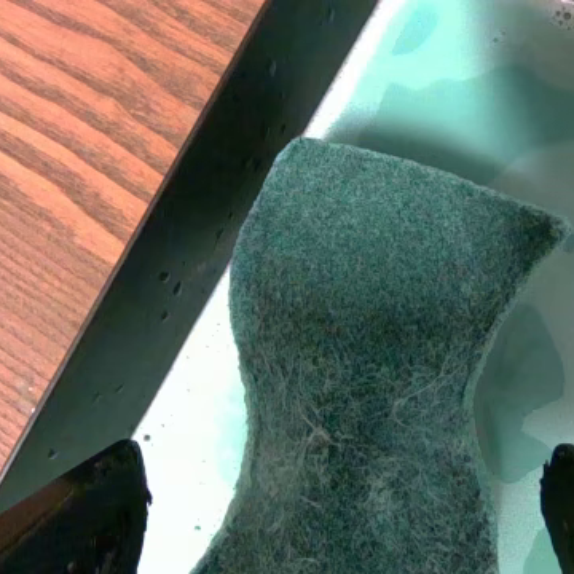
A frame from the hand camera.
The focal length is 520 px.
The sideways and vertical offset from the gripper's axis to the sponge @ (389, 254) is 10 mm right and 33 mm up.
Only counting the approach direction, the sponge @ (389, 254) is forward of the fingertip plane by 25 mm.
